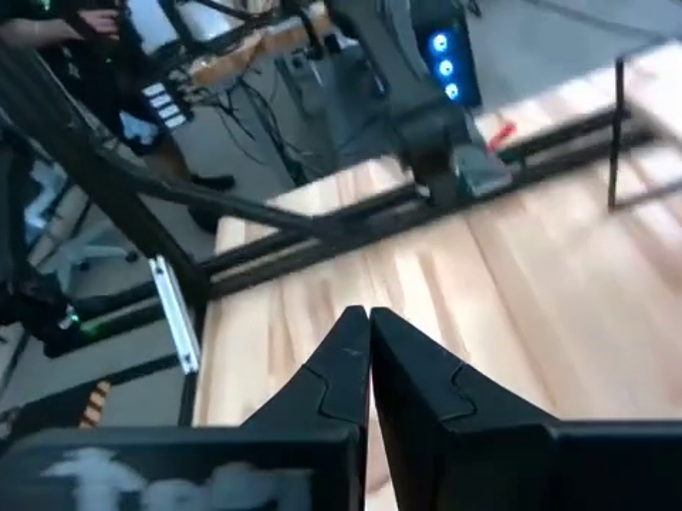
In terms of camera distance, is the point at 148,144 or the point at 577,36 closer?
the point at 148,144

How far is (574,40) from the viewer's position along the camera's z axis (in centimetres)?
234.2

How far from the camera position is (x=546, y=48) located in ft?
7.806

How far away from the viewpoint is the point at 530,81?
7.354ft

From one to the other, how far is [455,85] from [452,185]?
1745 mm

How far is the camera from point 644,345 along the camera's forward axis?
0.407 metres

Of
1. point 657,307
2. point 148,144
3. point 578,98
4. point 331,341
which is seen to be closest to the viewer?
point 331,341

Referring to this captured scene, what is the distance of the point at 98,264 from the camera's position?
96.07 inches

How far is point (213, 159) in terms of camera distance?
248.2cm

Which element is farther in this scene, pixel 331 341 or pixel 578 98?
pixel 578 98

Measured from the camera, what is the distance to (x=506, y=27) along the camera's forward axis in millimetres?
2680

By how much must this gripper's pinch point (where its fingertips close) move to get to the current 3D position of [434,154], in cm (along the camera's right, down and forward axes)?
(9.9, -13.6, 43.0)

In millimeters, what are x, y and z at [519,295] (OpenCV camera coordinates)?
(185, 42, 485)

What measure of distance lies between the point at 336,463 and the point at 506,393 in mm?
42

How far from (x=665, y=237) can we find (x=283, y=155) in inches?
55.12

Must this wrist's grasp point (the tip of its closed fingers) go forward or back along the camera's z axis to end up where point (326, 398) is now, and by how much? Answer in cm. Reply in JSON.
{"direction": "back", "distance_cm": 4.5}

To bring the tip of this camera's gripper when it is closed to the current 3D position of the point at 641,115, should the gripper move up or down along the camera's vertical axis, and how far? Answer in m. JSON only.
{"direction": "up", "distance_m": 0.139}

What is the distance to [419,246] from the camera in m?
0.584

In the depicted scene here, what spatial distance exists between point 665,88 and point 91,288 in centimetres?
248.3

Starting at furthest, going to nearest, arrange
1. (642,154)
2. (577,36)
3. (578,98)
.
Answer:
(577,36) > (578,98) > (642,154)

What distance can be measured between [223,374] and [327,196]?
31.3 cm

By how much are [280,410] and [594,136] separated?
2.089 ft

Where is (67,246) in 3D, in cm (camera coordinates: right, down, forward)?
(-149.5, -5.1, 248.7)

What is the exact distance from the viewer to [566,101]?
0.660 meters

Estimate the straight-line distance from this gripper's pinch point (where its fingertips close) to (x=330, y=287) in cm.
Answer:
48.4

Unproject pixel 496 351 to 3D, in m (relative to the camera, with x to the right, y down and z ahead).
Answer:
(0.151, 0.093, 0.454)

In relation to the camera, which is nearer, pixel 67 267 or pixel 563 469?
pixel 563 469
